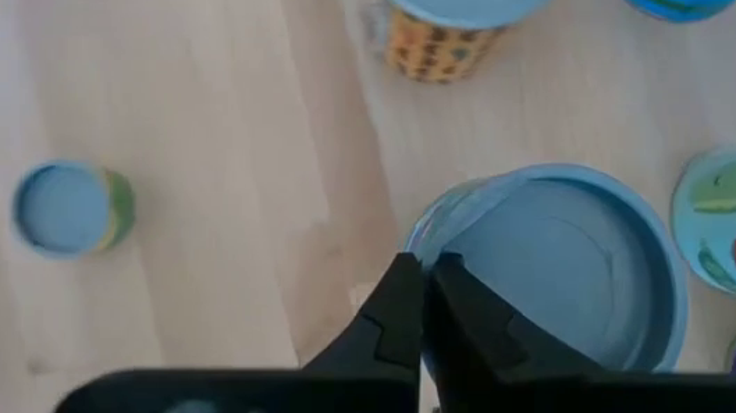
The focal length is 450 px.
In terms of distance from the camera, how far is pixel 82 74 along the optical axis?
33.0 cm

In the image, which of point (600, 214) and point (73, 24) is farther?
point (73, 24)

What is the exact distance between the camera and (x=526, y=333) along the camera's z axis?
0.215 feet

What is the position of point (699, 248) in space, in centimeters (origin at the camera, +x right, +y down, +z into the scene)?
(12.8, 1.6, 17.0)

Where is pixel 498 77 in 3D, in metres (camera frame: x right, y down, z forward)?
(0.054, -0.053, 0.183)

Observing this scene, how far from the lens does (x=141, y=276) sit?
1.078ft

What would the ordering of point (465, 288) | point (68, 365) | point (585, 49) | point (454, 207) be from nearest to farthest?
point (465, 288), point (454, 207), point (585, 49), point (68, 365)

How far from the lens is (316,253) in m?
0.329

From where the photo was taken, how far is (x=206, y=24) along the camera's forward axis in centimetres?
33.1

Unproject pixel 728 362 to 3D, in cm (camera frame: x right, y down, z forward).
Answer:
(14.6, 6.3, 17.9)

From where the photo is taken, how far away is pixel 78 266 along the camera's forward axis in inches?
12.94

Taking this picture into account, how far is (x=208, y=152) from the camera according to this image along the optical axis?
0.330m

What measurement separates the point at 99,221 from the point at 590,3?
1.027 ft

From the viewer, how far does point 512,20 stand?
0.419ft

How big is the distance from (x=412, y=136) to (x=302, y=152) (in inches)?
6.35

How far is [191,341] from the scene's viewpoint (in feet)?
1.077

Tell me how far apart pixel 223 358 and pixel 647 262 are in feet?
0.960

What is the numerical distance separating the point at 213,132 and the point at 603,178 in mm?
283

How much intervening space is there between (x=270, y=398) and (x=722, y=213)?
180 mm

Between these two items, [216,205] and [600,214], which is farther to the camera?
[216,205]

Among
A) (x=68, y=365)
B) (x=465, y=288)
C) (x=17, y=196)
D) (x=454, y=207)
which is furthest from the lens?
(x=68, y=365)

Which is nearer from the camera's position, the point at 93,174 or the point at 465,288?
the point at 465,288

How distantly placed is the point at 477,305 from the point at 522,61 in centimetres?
14.0
